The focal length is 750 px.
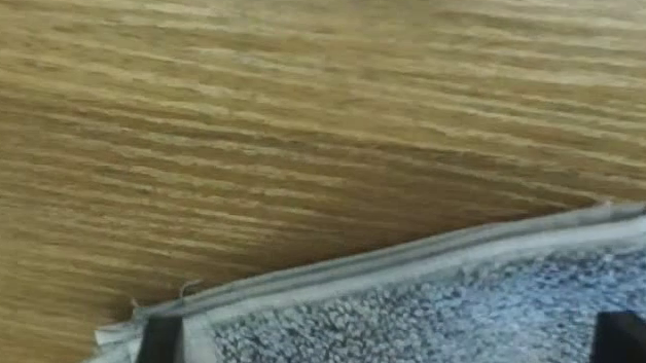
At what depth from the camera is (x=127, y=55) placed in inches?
7.80

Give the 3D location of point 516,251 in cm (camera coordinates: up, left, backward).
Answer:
(-1.8, -4.9, -19.5)

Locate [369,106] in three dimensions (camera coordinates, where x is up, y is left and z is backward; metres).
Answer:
(0.019, -0.012, -0.199)

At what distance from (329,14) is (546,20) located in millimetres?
53

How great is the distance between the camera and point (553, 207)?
0.667 ft

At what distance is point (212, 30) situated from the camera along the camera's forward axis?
0.197 meters

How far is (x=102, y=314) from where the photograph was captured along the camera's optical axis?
213mm

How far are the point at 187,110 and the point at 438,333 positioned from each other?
3.52 inches

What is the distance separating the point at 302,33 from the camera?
0.196 metres

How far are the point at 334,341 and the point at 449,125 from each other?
6.5cm

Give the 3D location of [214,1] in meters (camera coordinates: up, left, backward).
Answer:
(0.045, 0.028, -0.195)

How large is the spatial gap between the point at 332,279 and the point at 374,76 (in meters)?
0.054

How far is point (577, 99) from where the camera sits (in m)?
0.198

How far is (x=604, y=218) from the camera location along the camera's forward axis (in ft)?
0.646

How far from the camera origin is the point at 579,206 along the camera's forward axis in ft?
0.667

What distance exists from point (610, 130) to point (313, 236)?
80 mm

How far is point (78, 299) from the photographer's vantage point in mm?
213

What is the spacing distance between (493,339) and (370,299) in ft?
0.113
